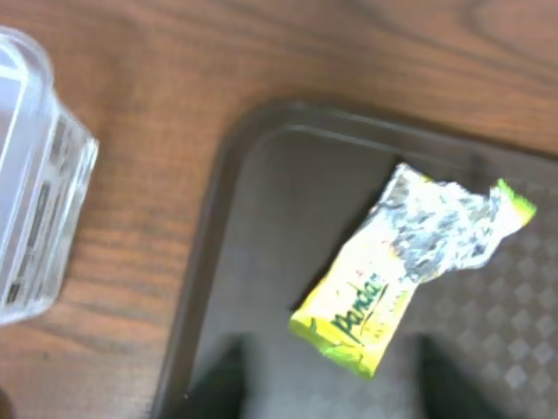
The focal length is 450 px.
(1) Camera-wise, point (198, 409) or point (138, 379), which is closer?
[A] point (138, 379) [B] point (198, 409)
Solution: B
(2) depth from camera for point (217, 99)
[A] 158mm [B] 45mm [C] 84mm [D] 297mm
Solution: D
(3) Would you say point (138, 241) lies more than 500mm from where the camera is?
[A] No [B] Yes
Solution: A
(4) Distance of point (177, 81) from the lens?
[A] 297mm [B] 593mm
Solution: A
(5) Can you measure point (138, 241) to point (177, 81)?
[A] 104mm [B] 209mm
Solution: A
(6) Give the depth of point (266, 82) relative to the camera.
[A] 469mm [B] 300mm
Solution: B
